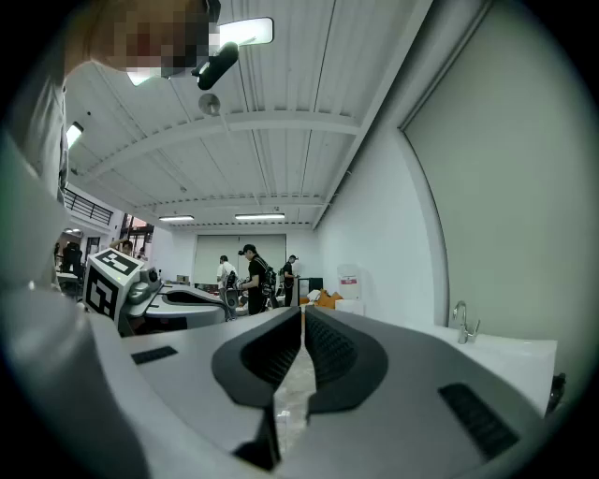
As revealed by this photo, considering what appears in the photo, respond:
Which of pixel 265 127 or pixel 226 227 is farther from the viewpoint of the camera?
pixel 226 227

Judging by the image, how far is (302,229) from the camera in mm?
4772

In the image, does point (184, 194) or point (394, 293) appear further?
point (184, 194)

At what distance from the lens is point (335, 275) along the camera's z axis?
2.950 metres

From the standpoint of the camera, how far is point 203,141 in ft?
4.956

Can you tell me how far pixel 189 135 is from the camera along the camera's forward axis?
1.158m

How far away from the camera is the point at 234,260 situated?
14.999ft

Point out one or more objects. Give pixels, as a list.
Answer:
- faucet (462, 334)

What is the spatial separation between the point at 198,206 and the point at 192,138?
1934mm

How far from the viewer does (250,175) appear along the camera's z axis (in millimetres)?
2367

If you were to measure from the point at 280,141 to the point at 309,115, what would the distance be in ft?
1.914

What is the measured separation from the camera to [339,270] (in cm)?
182.7

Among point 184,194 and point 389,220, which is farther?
point 184,194

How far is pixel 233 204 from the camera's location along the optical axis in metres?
3.035

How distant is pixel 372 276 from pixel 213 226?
16.322 feet

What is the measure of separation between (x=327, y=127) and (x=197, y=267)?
5526 mm

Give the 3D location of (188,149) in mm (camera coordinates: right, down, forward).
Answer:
(-1681, -1324, 1568)

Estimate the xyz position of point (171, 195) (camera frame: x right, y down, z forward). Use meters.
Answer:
(-3.113, -1.033, 2.616)
